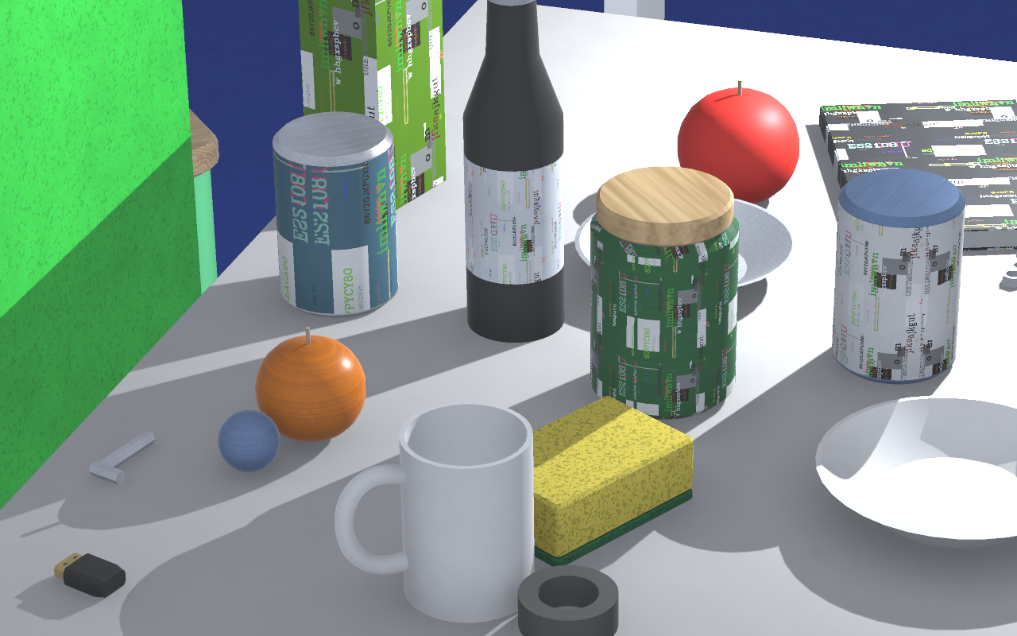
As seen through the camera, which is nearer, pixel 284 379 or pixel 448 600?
pixel 448 600

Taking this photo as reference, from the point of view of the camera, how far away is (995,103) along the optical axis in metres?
2.118

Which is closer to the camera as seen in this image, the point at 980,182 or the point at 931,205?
the point at 931,205

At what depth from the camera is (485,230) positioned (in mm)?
1820

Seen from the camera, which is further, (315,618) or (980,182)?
(980,182)

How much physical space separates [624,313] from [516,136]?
0.431ft

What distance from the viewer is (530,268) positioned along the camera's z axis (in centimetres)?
182.7

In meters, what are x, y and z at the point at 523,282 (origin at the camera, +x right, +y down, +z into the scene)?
(0.009, -0.021, 1.830)

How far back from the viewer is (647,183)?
1.750m

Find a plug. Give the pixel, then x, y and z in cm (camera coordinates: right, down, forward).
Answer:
[90,575], at (-22.0, 13.6, 160.4)

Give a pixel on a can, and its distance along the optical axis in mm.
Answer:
[898,275], 1760 mm

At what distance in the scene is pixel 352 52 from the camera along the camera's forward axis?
1959 millimetres

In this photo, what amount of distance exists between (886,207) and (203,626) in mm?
473

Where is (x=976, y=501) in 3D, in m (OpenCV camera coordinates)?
(0.258, 0.101, 1.672)

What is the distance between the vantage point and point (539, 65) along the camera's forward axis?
178.7 centimetres

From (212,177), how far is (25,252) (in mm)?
1774

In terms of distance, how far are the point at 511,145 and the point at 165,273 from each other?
30.10 inches

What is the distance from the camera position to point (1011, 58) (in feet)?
14.216

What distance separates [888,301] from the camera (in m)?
1.768
